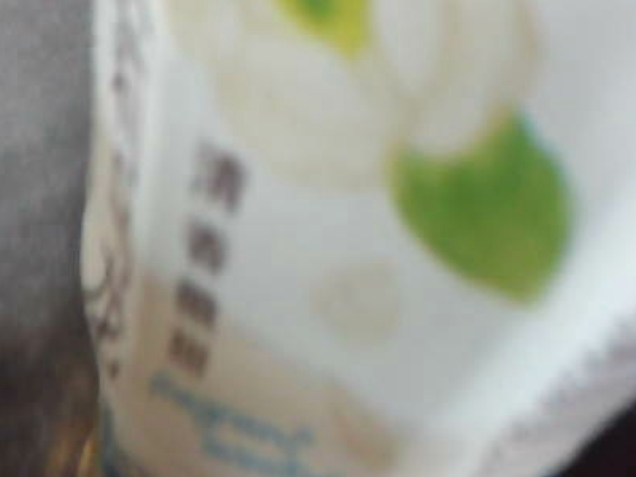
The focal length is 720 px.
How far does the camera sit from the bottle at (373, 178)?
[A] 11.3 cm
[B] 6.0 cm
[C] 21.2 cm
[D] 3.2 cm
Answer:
[A] 11.3 cm
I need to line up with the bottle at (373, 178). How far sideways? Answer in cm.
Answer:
Right 1.7 cm
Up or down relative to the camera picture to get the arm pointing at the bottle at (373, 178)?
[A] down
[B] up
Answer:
[B] up
